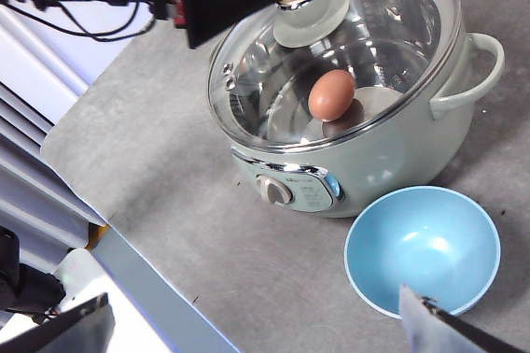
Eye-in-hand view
**Question:** If a grasp were aimed at the exact centre of this view, on which side of the lid would the gripper close, left or right?
**Answer:** left

**Question:** Suppose the lid were carried across to the other side of the gripper. Would the gripper then be to the right of it, as the camera sees it?
**Answer:** yes

